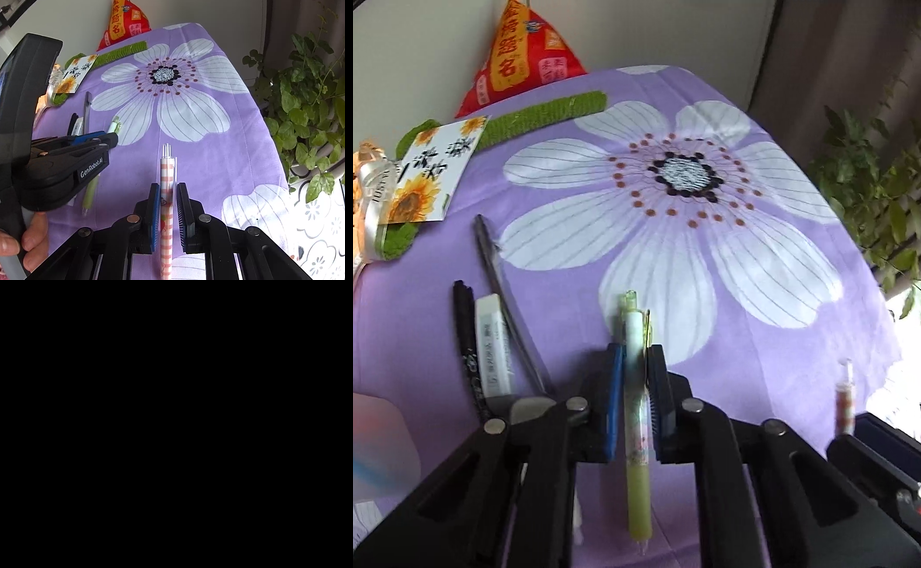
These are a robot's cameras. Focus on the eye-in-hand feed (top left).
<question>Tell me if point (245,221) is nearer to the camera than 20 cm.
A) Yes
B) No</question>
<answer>A) Yes</answer>
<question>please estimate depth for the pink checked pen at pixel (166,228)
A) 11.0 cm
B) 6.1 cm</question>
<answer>A) 11.0 cm</answer>
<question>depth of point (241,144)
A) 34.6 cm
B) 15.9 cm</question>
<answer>B) 15.9 cm</answer>
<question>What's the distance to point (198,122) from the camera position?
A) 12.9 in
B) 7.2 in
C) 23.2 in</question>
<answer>B) 7.2 in</answer>
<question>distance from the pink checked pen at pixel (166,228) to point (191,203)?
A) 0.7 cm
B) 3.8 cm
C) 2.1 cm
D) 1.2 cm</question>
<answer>B) 3.8 cm</answer>
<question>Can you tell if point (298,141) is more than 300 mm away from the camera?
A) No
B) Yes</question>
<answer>B) Yes</answer>
